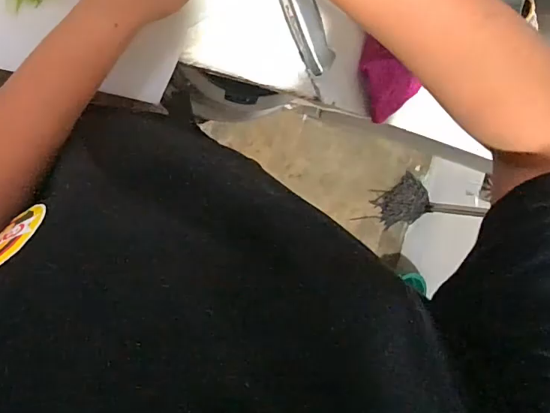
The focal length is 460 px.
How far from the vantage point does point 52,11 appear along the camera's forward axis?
307mm

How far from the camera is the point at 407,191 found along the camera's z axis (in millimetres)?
1746

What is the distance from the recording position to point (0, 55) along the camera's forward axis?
11.45 inches

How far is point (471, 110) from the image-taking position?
238 millimetres

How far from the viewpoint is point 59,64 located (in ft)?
0.82

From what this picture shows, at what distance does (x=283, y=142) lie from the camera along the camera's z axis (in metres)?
1.42

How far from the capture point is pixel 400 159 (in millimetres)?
1785
